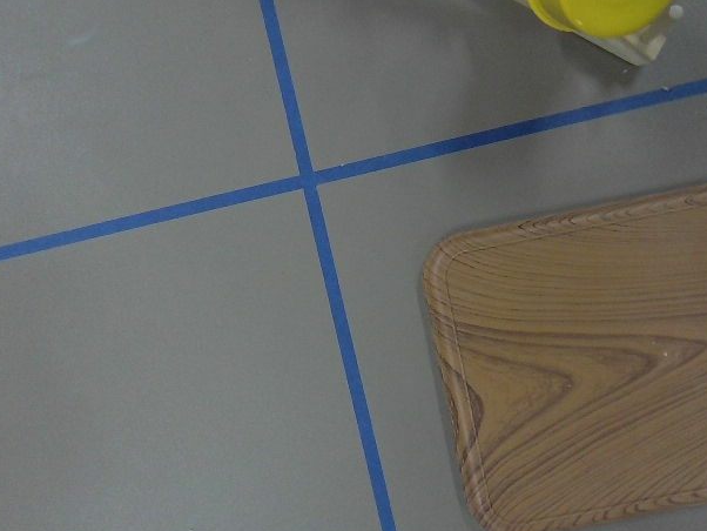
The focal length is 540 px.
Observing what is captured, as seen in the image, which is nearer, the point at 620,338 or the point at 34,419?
the point at 620,338

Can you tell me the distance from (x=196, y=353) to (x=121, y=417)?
7.4 centimetres

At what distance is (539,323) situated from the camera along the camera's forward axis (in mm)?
380

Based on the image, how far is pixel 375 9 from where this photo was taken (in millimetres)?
397

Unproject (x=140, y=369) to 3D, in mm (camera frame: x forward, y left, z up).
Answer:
(403, 158, -77)

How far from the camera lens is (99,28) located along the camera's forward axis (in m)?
0.402

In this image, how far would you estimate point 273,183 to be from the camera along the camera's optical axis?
400 mm

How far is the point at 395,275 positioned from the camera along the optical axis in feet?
1.305

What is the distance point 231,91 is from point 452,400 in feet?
0.901

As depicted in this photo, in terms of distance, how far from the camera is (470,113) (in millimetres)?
396

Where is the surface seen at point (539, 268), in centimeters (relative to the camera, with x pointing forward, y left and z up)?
(38.0, -12.9, -0.2)

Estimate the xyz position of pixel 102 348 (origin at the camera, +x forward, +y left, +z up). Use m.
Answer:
(0.404, 0.186, -0.062)

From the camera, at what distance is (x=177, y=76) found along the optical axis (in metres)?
0.401

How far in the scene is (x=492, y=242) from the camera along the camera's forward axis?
15.05 inches

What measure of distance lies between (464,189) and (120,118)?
0.851 feet

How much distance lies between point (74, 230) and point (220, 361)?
146 mm

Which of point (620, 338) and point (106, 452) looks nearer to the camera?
point (620, 338)

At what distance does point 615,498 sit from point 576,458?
0.039 m

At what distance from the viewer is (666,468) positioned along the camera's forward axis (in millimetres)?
378

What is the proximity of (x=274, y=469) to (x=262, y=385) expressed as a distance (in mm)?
62

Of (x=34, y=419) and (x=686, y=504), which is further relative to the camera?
(x=34, y=419)
